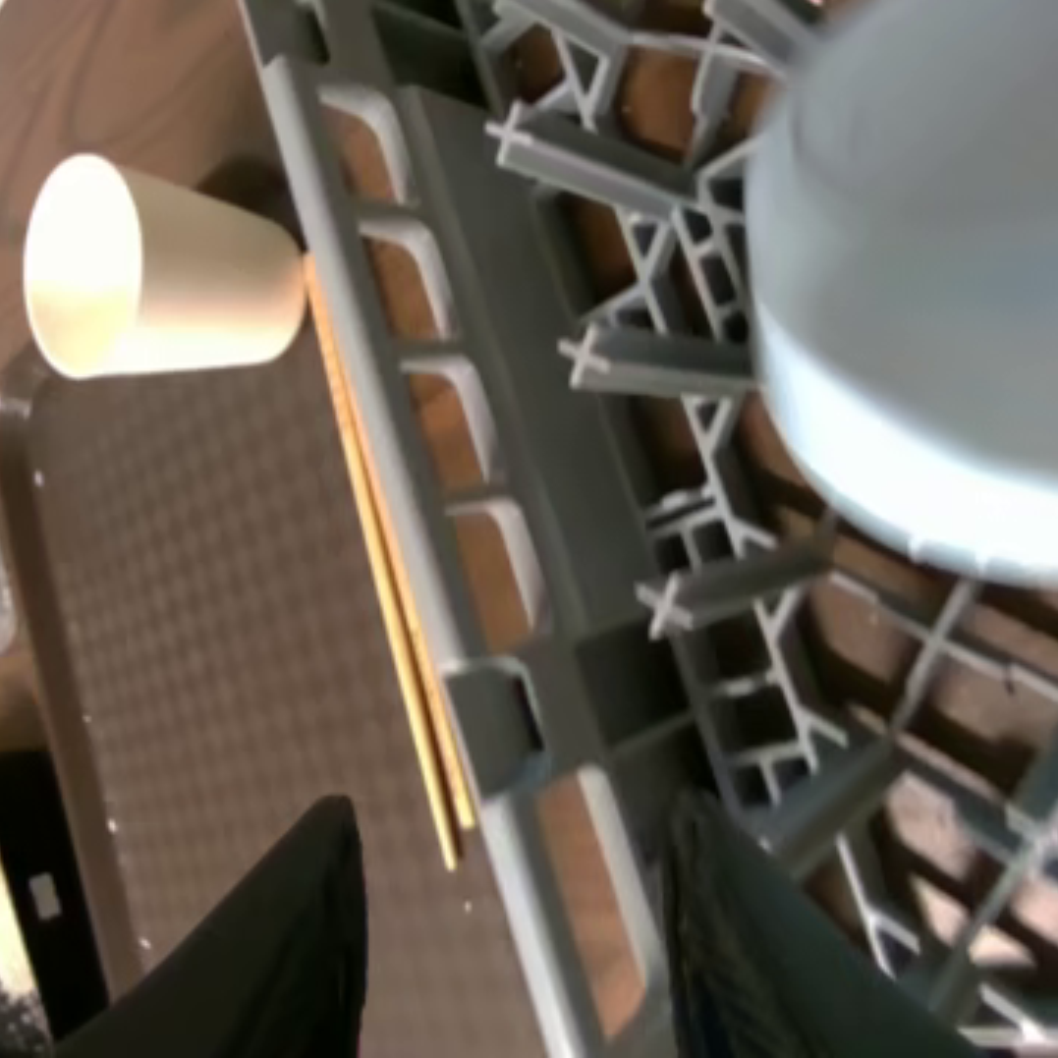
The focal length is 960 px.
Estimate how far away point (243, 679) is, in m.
0.431
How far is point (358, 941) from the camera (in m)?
0.091
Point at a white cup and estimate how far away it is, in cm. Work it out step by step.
Position in the image: (166, 290)
Opposite edges: (165, 181), (165, 369)
Size in the image = 369 - 181 = 188 px
Real size ≈ 6.4 cm
Depth = focal length × real size / size in the image = 960 × 6.4 / 188 = 32.7 cm
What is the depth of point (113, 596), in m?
0.496
